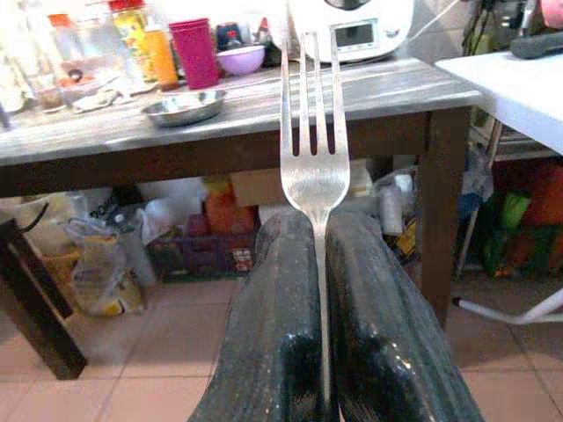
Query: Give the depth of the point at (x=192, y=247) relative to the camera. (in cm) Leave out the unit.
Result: 126.9
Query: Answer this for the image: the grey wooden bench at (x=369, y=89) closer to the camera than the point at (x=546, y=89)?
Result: no
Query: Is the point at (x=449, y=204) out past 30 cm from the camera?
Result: yes
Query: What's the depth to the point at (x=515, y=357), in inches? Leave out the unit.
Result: 35.3
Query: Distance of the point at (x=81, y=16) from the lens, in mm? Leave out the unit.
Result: 1073
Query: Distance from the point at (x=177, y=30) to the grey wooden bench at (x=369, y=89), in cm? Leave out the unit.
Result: 50.4
